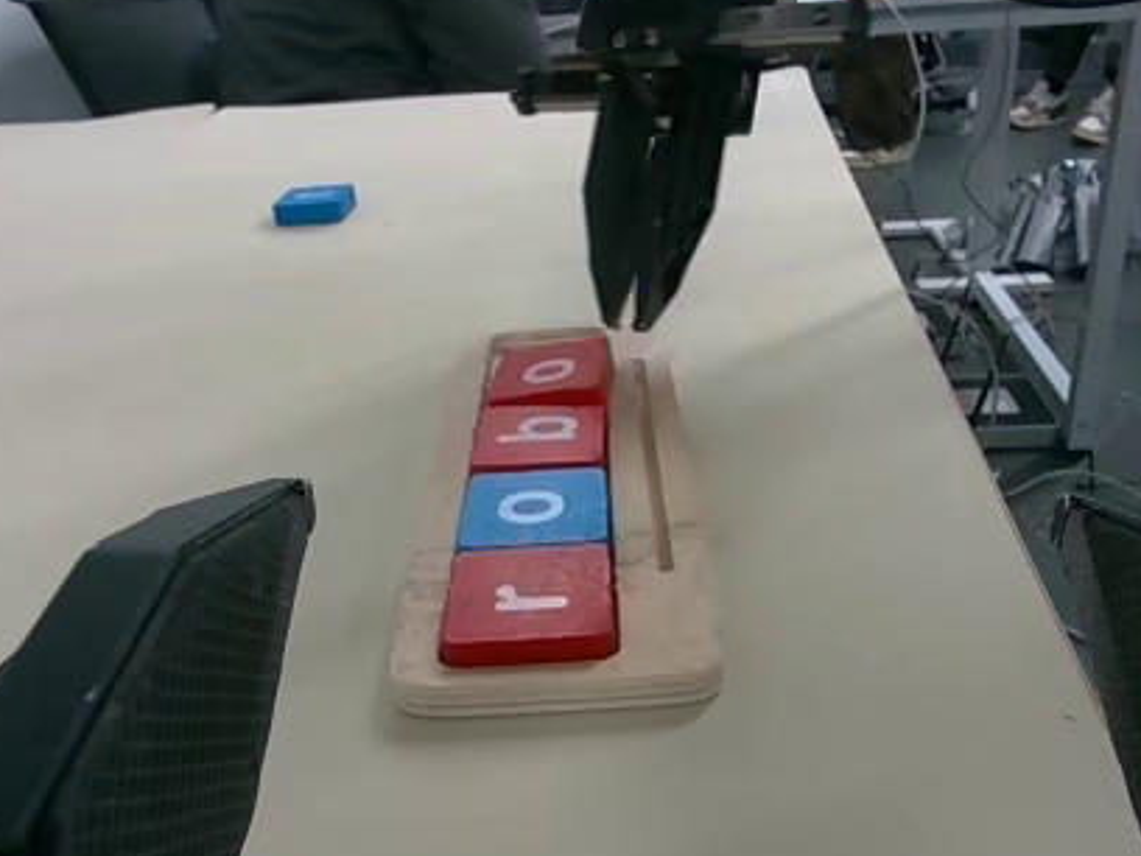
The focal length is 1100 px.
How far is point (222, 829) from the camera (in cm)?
7.8
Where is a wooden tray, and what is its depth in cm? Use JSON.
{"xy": [666, 661], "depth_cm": 18.7}
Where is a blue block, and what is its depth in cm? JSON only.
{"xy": [546, 504], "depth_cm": 22.4}
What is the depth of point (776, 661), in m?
0.195
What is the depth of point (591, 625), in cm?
18.9
